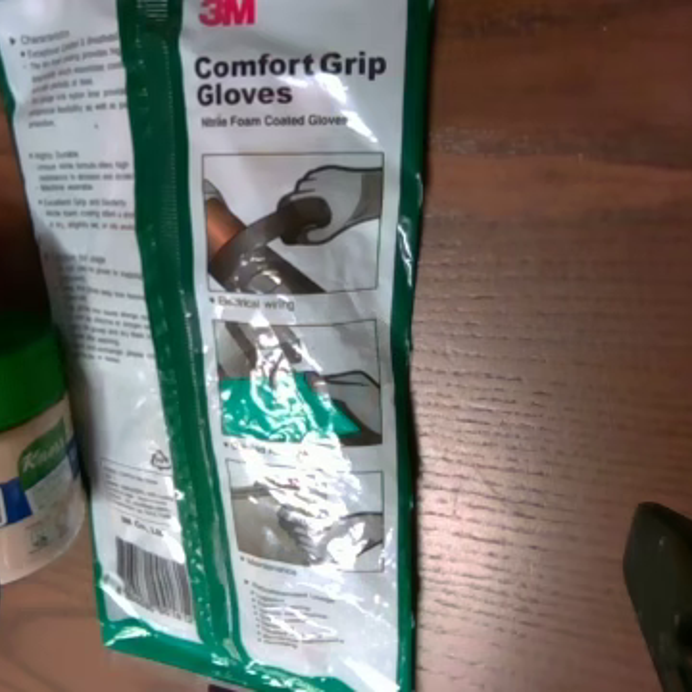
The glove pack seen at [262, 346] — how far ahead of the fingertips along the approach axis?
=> 9.6 centimetres
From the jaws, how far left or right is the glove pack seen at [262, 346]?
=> 1.0 centimetres to the left
